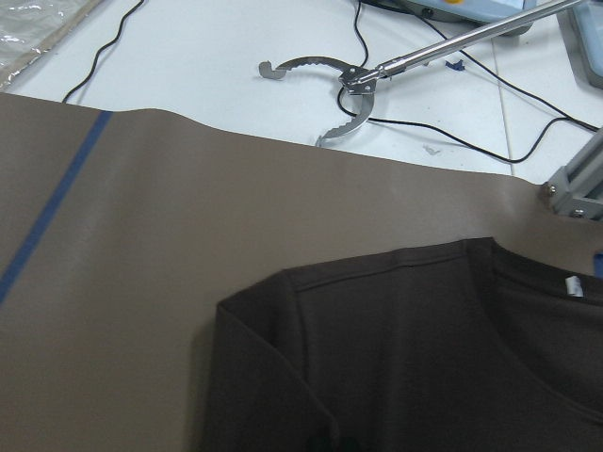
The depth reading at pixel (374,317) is 0.29 m.
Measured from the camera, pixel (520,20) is 0.62 m away.
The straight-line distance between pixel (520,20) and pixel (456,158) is 0.27 m.
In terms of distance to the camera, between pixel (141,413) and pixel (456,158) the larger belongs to pixel (456,158).
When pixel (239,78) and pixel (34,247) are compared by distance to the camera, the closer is pixel (34,247).
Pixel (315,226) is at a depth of 0.32 m.
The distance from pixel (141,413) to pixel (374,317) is 0.15 m.
